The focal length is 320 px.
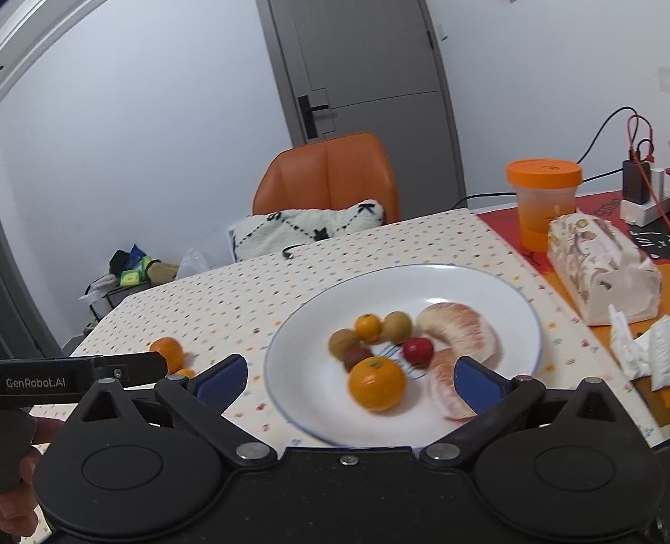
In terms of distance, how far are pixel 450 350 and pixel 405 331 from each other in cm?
4.9

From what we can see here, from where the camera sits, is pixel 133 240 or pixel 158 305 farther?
pixel 133 240

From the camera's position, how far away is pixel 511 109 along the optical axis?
0.98 metres

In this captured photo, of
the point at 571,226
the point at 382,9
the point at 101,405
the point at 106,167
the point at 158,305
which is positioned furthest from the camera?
the point at 106,167

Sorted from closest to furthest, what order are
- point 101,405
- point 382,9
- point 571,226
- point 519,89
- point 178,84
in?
point 101,405 < point 571,226 < point 519,89 < point 382,9 < point 178,84

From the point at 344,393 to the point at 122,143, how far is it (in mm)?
2023

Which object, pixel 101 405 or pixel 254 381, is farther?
pixel 254 381

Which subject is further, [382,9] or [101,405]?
[382,9]

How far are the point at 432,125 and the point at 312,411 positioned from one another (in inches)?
67.55

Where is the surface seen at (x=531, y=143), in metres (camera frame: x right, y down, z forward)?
(0.686, -0.461, 0.927)

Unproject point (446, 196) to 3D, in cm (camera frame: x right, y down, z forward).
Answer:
(63.1, -43.3, 174.3)

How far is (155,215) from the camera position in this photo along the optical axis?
1.73 meters

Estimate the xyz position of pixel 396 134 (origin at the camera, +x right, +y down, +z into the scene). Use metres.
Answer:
(0.319, -0.732, 1.595)

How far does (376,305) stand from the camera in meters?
0.31

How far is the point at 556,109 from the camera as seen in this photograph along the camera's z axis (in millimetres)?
718

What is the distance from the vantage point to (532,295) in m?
0.27

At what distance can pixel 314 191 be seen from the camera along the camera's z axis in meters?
0.99

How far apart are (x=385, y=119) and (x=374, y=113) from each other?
0.07 meters

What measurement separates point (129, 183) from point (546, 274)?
2.07m

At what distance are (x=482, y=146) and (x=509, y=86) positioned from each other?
417mm

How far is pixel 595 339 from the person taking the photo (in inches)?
7.58

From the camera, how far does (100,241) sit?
1765 millimetres

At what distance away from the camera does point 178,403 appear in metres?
0.07
